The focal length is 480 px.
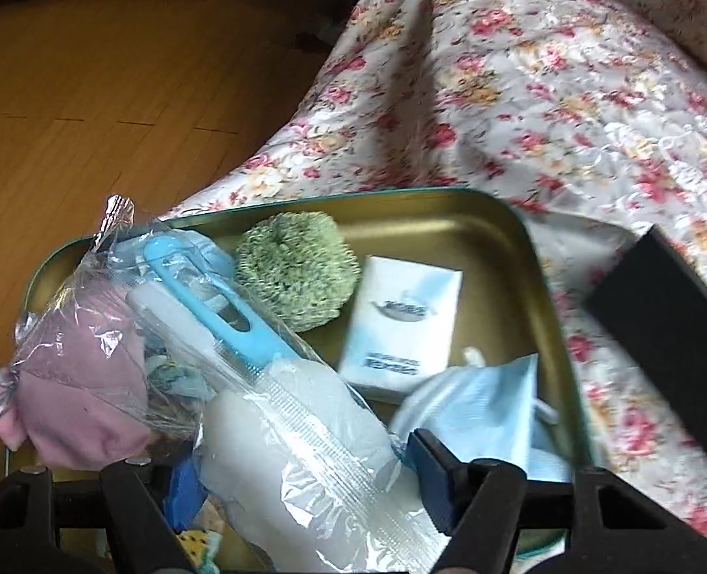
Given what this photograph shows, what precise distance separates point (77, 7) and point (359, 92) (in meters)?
1.252

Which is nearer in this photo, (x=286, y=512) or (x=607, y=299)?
(x=286, y=512)

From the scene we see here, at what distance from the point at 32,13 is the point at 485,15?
58.78 inches

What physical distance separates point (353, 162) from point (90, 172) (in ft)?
2.015

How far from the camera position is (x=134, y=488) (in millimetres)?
80

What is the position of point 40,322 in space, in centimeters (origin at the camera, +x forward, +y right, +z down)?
(19.2, -14.6, 1.4)

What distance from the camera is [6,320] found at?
24.88 inches

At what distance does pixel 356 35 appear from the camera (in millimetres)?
546

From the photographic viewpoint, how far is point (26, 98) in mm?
906

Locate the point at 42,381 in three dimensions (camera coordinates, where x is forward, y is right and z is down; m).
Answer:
(0.171, -0.130, 0.038)

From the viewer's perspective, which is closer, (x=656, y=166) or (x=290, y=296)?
(x=290, y=296)

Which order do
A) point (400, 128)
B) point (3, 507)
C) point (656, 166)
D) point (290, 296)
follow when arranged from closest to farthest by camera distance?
point (3, 507), point (290, 296), point (656, 166), point (400, 128)

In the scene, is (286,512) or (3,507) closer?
(3,507)

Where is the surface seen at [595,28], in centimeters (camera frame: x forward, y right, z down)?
(42.3, 26.5, -28.3)

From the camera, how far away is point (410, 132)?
400mm

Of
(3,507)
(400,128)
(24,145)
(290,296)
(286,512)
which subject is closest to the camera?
(3,507)

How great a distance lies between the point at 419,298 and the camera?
0.770 ft

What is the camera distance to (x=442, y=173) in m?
0.330

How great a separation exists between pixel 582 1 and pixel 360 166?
14.99 inches

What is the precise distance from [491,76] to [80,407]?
0.378 metres

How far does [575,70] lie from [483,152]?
16.7 centimetres

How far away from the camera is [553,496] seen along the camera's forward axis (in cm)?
8.5

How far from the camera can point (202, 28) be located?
3.346ft
